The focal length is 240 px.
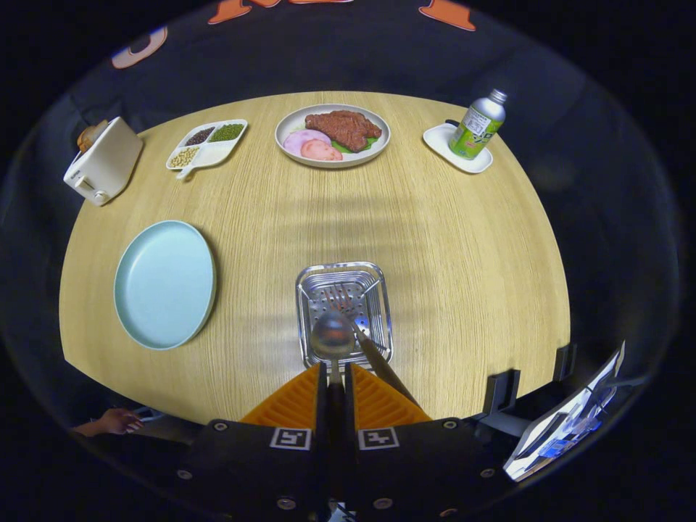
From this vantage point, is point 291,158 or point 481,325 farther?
point 291,158

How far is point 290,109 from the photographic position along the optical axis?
42.6 cm

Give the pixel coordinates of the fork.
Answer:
(354, 319)

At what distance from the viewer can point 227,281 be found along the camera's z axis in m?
0.292

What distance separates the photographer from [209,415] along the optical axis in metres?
0.226

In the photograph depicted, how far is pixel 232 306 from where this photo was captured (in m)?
0.282

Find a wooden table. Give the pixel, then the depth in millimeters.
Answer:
(461, 246), 323 millimeters

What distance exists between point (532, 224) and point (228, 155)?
60.5 cm

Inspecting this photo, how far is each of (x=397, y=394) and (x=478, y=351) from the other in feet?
0.808

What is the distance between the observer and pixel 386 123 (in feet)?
1.194

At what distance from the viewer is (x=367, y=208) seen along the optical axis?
1.095ft

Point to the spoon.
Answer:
(332, 337)

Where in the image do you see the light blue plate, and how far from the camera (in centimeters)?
(164, 283), 27.6 centimeters

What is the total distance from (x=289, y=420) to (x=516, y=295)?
371 mm

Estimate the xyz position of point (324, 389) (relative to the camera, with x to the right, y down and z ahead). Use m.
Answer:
(-0.011, 0.075, 0.104)

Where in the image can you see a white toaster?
(103, 161)

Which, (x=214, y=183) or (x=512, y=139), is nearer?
(x=214, y=183)

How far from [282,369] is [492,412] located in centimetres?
31.0

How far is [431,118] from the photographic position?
0.433 m

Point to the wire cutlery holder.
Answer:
(305, 284)

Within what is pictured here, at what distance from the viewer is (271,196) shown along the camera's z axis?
1.101ft

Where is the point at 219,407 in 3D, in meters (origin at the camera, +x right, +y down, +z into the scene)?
(-0.178, 0.235, 0.233)

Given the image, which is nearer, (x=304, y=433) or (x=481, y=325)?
(x=304, y=433)
